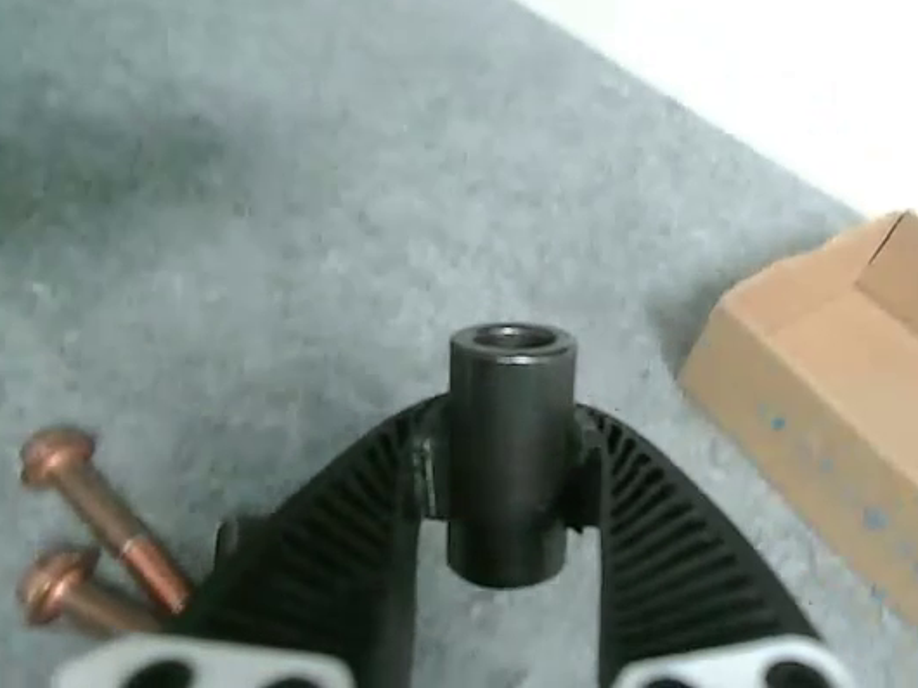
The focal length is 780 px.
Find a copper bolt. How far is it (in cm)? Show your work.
Position in the image: (56, 454)
Edge pixels: (31, 436), (178, 566)
Size in pixels = sqrt((178 - 31)^2 + (566 - 436)^2) = 196 px
True size ≈ 5.9 cm
Distance from the camera = focal length * true size / size in pixels = 780 * 5.9 / 196 = 23.5 cm
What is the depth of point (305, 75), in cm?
43.3
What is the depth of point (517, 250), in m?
0.365
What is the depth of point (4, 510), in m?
0.225
